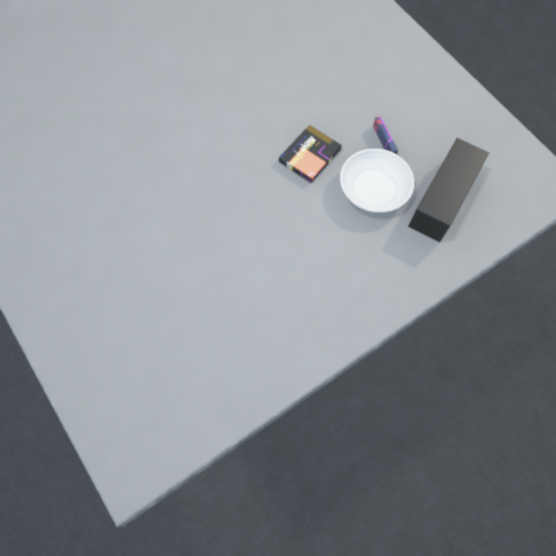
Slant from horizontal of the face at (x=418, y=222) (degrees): 90
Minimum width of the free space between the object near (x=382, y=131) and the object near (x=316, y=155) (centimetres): 5
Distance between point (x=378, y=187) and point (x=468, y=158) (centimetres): 11
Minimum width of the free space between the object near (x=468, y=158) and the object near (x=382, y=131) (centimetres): 6
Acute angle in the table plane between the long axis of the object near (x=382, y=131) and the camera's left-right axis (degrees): 71
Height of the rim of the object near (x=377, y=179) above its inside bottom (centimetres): 2
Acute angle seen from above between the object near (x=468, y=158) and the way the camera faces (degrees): 28
